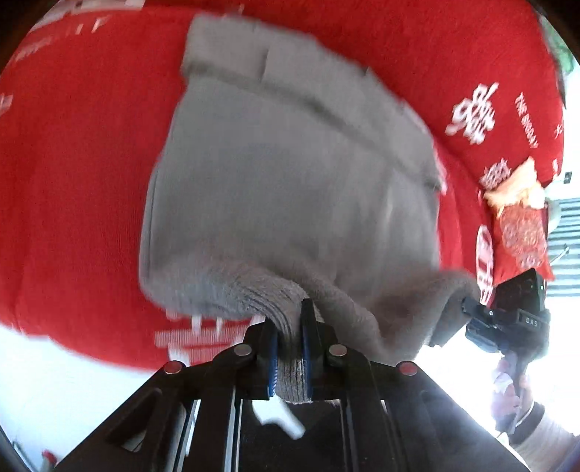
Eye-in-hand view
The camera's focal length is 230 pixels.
Q1. Checking: how far is the small grey knit garment at pixel (289,172) from my camera right now?
[a] 51 mm
[b] 284 mm
[c] 161 mm
[d] 91 mm
A1. b

Q2. How much distance separates the camera from the spot at (98,188)?
[a] 164 mm
[b] 672 mm
[c] 332 mm
A2. a

Q3. camera to the spot at (324,125) distance pls
[a] 235 mm
[b] 338 mm
[c] 163 mm
A3. b

Q4. Estimate how far from the lens the spot at (325,146) is.
[a] 185 mm
[b] 329 mm
[c] 1040 mm
[d] 585 mm
A4. b

Q5. Compute the depth of the spot at (133,260) in camera coordinates.
[a] 312 mm
[b] 177 mm
A5. b

Q6. Report the depth value at the spot at (202,181).
[a] 436 mm
[b] 870 mm
[c] 219 mm
[d] 110 mm
A6. c

